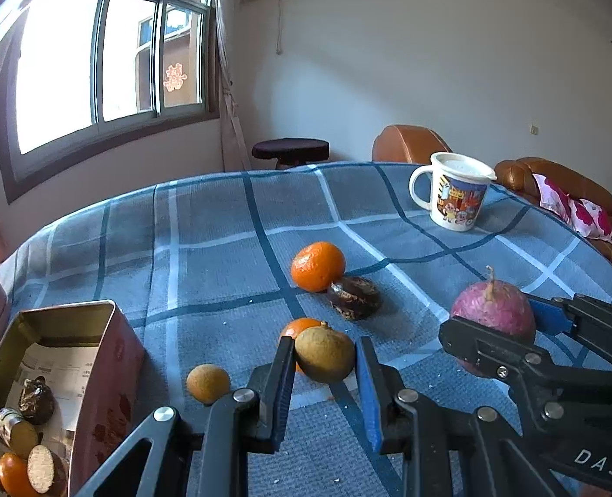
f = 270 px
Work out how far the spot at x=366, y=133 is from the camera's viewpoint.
226.5 cm.
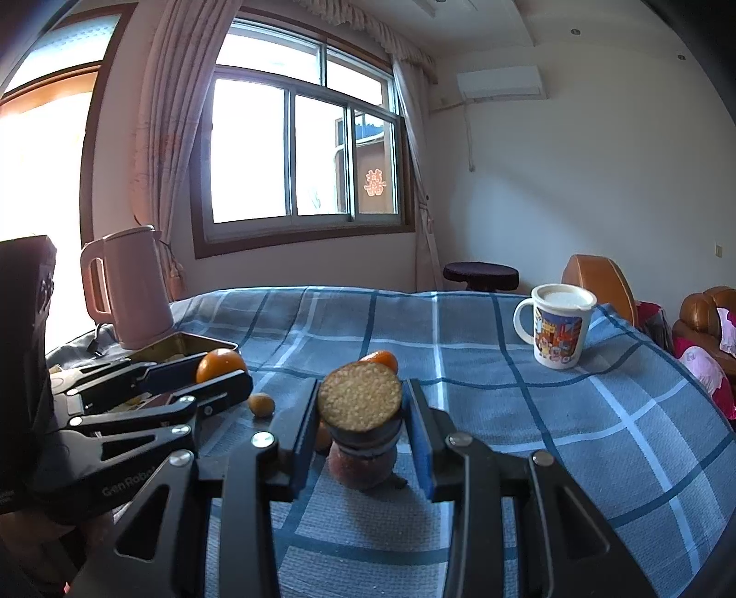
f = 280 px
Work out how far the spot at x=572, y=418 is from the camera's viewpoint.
21.3 cm.
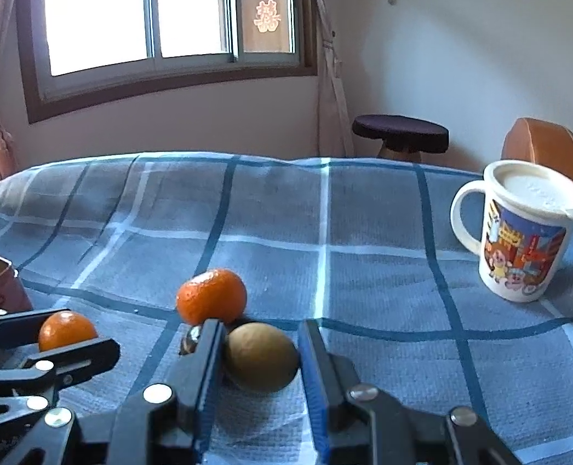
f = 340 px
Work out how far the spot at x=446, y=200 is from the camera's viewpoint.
31.8 cm.
